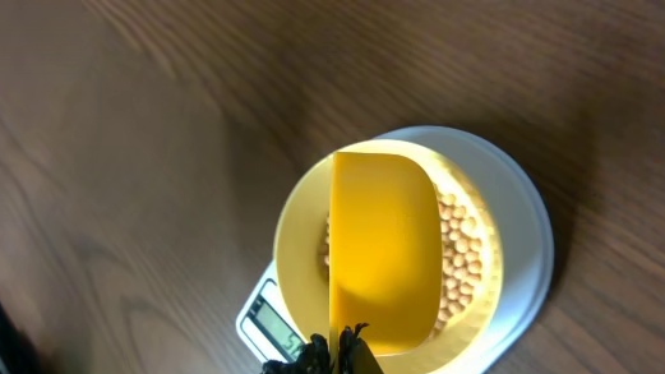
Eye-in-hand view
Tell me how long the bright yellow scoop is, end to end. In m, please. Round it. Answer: Maybe 0.06 metres.
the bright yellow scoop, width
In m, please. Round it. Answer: I'd say 0.03 metres.
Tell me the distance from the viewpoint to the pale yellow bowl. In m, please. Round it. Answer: It's roughly 0.24 metres from the lens.
